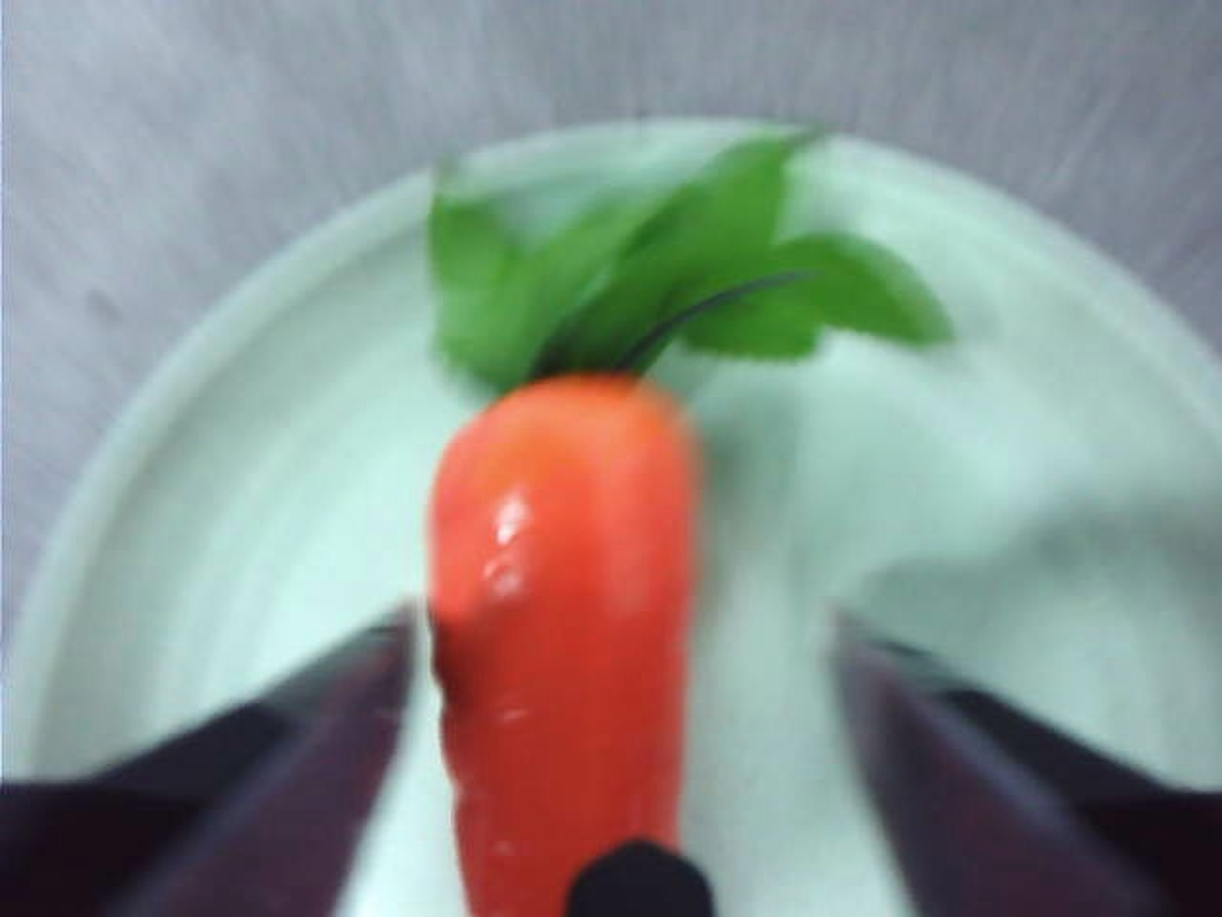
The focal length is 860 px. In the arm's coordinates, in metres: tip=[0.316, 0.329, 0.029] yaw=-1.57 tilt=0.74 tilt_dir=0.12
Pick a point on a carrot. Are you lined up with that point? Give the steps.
Carrot: pixel (558, 633)
Spot straight below the gripper: (625, 622)
Offset right in the image ≈ -0.006 m
Offset up in the image ≈ -0.006 m
Image right, in the arm's axes = (cos(yaw), sin(yaw)) = (cos(-1.57), sin(-1.57)) = (0.001, -1.000)
Image up, in the arm's axes = (-sin(yaw), cos(yaw)) = (1.000, 0.001)
Move = offset right × image right + offset up × image up = -0.006 × (0.001, -1.000) + (-0.006) × (1.000, 0.001) = (-0.006, 0.006) m
Target = tip + move = (0.316, 0.329) + (-0.006, 0.006) = (0.310, 0.335) m
Length of the move = √((-0.006)² + 0.006²) = 0.008 m
Lined up (within 0.02 m)? 0.008 < 0.02, so yes
